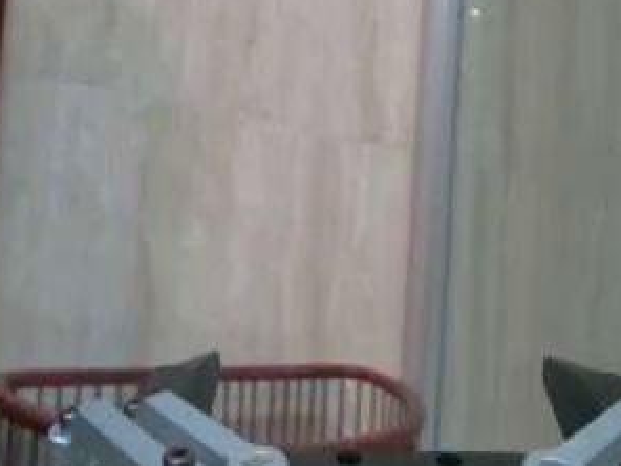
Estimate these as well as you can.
If you stretched a string from the hamper located at (298, 385) straight to pixel (376, 24), how long would it be, in centimetres?
approx. 35 cm
Find the distance between the hamper located at (298, 385) and the camera. Give it in centimetres.
approx. 78 cm
Compute the depth of pixel (489, 320) in camera coordinates. Give it in centimetres.
approx. 82 cm
What depth would a depth sensor at the camera report for pixel (1, 147), in centimetres?
approx. 63 cm
Calculate the distance from pixel (259, 347) to pixel (1, 147). Give it in centimetres.
approx. 31 cm
